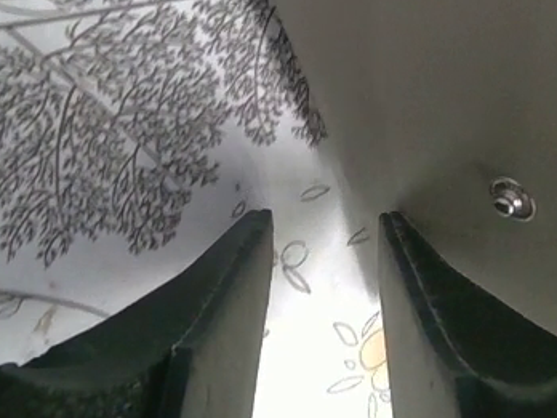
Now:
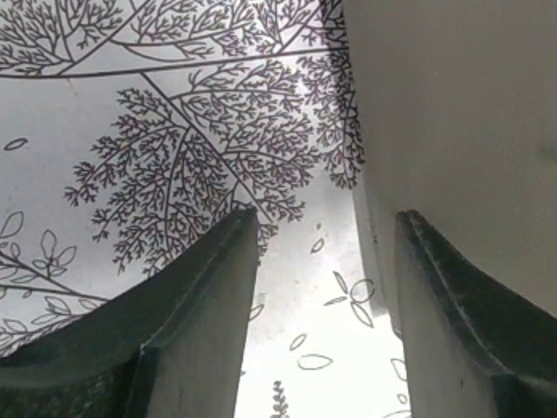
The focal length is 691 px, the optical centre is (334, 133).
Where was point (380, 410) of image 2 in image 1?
[327, 379]
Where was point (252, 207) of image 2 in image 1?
[158, 173]
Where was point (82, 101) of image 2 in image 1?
out of view
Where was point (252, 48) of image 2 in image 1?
out of view
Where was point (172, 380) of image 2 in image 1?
on the gripper
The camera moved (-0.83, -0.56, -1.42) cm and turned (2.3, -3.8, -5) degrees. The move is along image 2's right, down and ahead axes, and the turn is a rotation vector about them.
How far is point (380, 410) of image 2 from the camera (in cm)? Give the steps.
Match in image 1: (327, 379)
Lens distortion: small
Without the rotation = (327, 379) rotated by (-2.3, 3.8, 5) degrees = (350, 411)
Disparity in x = 350 − 380 = -30 px
Pixels from centre = 350 − 334 = 16 px
Depth = (focal length × move right − pixels from centre × move ahead) ÷ disparity = (691 × (-0.83) − 16 × (-1.42)) ÷ (-30) = (-573.53 − (-22.72)) ÷ (-30) = -550.81 ÷ (-30) = 18.4 cm
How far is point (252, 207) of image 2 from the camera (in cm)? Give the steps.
Match in image 1: (158, 173)
Lens distortion: small
Without the rotation = (158, 173) rotated by (-2.3, 3.8, 5) degrees = (202, 187)
Disparity in x = 202 − 252 = -50 px
Pixels from centre = 202 − 334 = -132 px
Depth = (focal length × move right − pixels from centre × move ahead) ÷ disparity = (691 × (-0.83) − (-132) × (-1.42)) ÷ (-50) = (-573.53 − 187.44) ÷ (-50) = -760.97 ÷ (-50) = 15.2 cm
